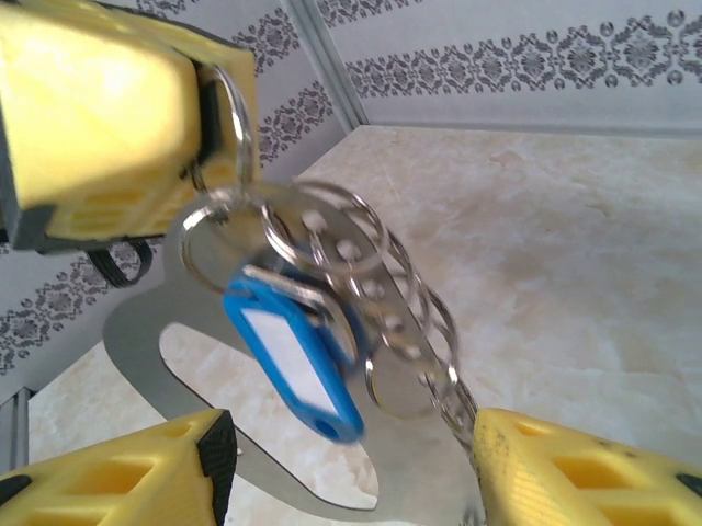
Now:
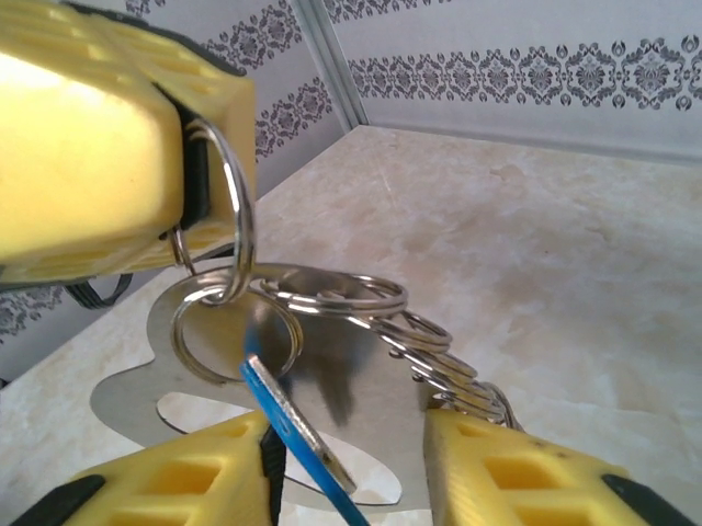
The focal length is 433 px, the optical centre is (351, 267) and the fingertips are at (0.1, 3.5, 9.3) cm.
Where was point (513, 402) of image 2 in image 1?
[521, 374]
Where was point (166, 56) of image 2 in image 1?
[178, 34]
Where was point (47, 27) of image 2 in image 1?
[80, 12]
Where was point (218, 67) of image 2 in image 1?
[220, 43]
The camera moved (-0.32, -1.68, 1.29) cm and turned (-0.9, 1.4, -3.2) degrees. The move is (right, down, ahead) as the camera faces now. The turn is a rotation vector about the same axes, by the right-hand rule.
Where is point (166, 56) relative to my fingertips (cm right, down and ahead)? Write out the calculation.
Match in image 1: (178, 34)
Lens distortion: small
With the camera's turn undone = (178, 34) rotated by (0.9, -1.4, 3.2) degrees = (178, 13)
Shift in y = 13 - 56 = -43 px
Pixels from centre = 13 - 267 = -254 px
Depth = (focal length × move down - pixels from centre × move ahead) / shift = (433 × (-1.68) - (-254) × 1.29) / (-43) = (-727.44 - (-327.66)) / (-43) = -399.78 / (-43) = 9.3 cm
Right of the camera = (x - centre x) × depth / focal length = (166 - 351) × 9.3 / 433 = -4.0 cm
Down from the camera = (y - centre y) × depth / focal length = (56 - 267) × 9.3 / 433 = -4.5 cm
From the fingertips = (right, down, depth) - fingertips = (-4.0, -4.5, 9.3) - (0.1, 3.5, 9.3) = (-4.1, -8.0, 0.0) cm
Between the fingers? no
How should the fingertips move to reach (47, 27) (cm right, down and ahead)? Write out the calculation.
Match in image 1: (80, 12)
Lens distortion: small
With the camera's turn undone = (80, 12) rotated by (0.9, -1.4, 3.2) degrees = (78, -17)
Shift in y = -17 - 27 = -44 px
Pixels from centre = -17 - 267 = -284 px
Depth = (focal length × move down - pixels from centre × move ahead) / shift = (433 × (-1.68) - (-284) × 1.29) / (-44) = (-727.44 - (-366.36)) / (-44) = -361.08 / (-44) = 8.2 cm
Right of the camera = (x - centre x) × depth / focal length = (47 - 351) × 8.2 / 433 = -5.8 cm
Down from the camera = (y - centre y) × depth / focal length = (27 - 267) × 8.2 / 433 = -4.5 cm
From the fingertips = (right, down, depth) - fingertips = (-5.8, -4.5, 8.2) - (0.1, 3.5, 9.3) = (-5.9, -8.0, -1.1) cm
Between the fingers? no
